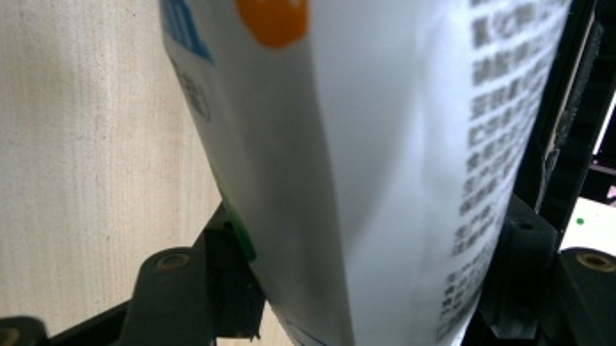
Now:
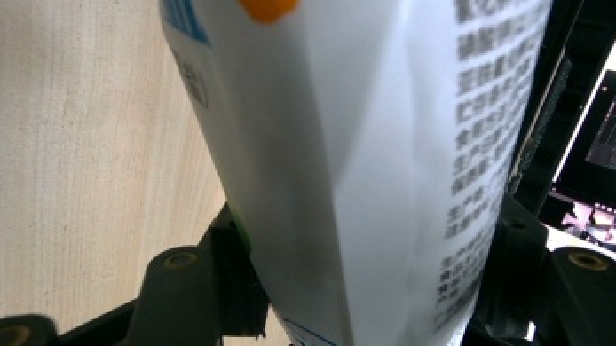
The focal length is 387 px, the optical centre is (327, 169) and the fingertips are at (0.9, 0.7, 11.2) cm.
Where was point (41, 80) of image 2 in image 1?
[72, 99]
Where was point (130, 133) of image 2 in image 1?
[159, 142]
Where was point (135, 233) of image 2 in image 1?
[174, 239]
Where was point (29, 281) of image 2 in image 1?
[80, 291]
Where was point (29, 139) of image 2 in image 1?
[66, 155]
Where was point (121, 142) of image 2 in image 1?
[151, 152]
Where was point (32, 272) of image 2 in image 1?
[83, 283]
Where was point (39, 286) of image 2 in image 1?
[91, 296]
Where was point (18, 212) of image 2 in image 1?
[64, 226]
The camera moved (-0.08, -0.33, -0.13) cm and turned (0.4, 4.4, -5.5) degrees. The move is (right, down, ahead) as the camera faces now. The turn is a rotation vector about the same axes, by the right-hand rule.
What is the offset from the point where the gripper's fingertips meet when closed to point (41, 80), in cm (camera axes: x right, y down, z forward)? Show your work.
In image 1: (72, 99)
Lens distortion: small
Corrected for the turn = (72, 99) rotated by (-0.4, -4.4, 5.5) degrees = (36, 71)
Parallax in y = 71 − 80 = -9 px, too small to triangulate
Depth ≈ 14.9 cm
Right of the camera = (x − centre x) × depth / focal length = (41 − 327) × 14.9 / 387 = -11.0 cm
Down from the camera = (y − centre y) × depth / focal length = (80 − 169) × 14.9 / 387 = -3.4 cm
Offset = (right, down, depth) − fingertips = (-11.0, -3.4, 14.9) − (0.9, 0.7, 11.2) = (-11.9, -4.1, 3.7) cm
Is that point where the fingertips would close? no
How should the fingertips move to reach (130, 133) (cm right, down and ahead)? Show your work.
In image 1: (159, 142)
Lens distortion: small
Corrected for the turn = (159, 142) rotated by (-0.4, -4.4, 5.5) degrees = (126, 126)
Parallax in y = 126 − 133 = -7 px, too small to triangulate
Depth ≈ 19.0 cm
Right of the camera = (x − centre x) × depth / focal length = (130 − 327) × 19.0 / 387 = -9.7 cm
Down from the camera = (y − centre y) × depth / focal length = (133 − 169) × 19.0 / 387 = -1.8 cm
Offset = (right, down, depth) − fingertips = (-9.7, -1.8, 19.0) − (0.9, 0.7, 11.2) = (-10.6, -2.5, 7.8) cm
Is that point where the fingertips would close? no
